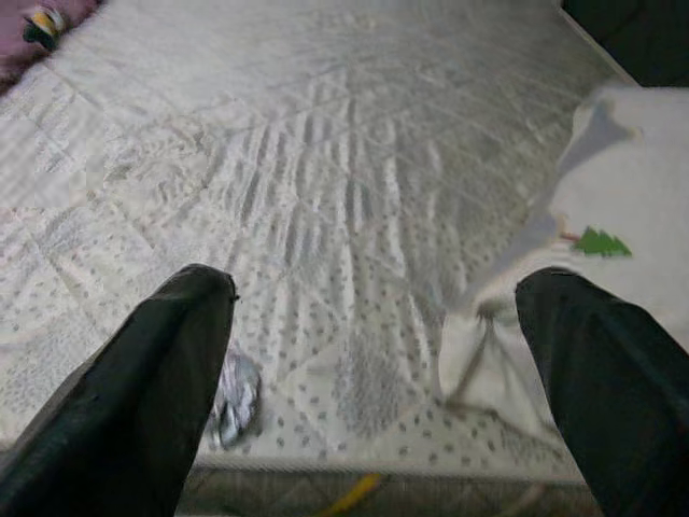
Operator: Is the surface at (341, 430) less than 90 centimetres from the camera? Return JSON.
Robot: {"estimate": true}
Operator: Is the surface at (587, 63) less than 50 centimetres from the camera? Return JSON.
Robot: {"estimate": false}
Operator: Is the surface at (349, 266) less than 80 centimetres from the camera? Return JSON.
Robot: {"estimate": true}
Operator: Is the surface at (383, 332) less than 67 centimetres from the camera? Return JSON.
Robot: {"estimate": true}
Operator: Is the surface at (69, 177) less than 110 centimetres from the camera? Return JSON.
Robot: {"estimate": true}
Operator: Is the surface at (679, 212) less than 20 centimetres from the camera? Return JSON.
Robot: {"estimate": false}
